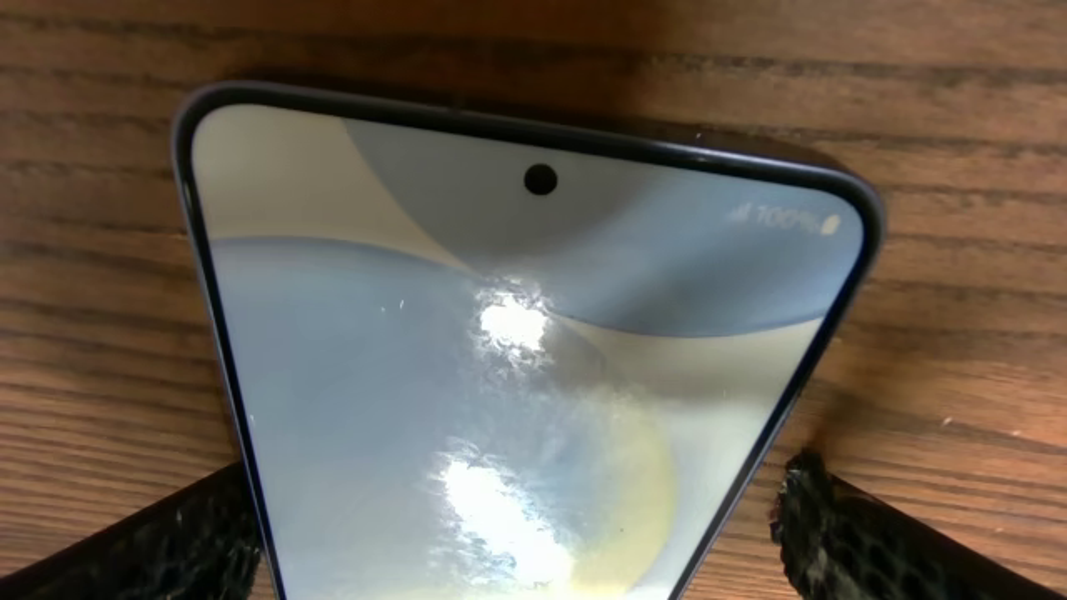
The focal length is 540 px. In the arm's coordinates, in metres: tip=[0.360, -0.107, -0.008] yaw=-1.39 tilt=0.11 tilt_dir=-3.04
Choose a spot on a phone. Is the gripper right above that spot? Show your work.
Phone: pixel (527, 302)
Going straight down, the gripper lands at: (529, 492)
Error right in the picture ~ 0.000 m
Error up in the picture ~ 0.042 m
Picture right, in the arm's axes = (cos(yaw), sin(yaw)) = (cos(-1.39), sin(-1.39)) = (0.180, -0.984)
Picture up, in the arm's axes = (-sin(yaw), cos(yaw)) = (0.984, 0.180)
Move = error right * picture right + error up * picture up = 0.000 * (0.180, -0.984) + 0.042 * (0.984, 0.180) = (0.041, 0.008) m
New position = tip + move = (0.360, -0.107) + (0.041, 0.008) = (0.401, -0.099) m
Length of the move = sqrt(0.041**2 + 0.008**2) = 0.042 m
Lined up (within 0.02 m)? 0.042 >= 0.02, so no
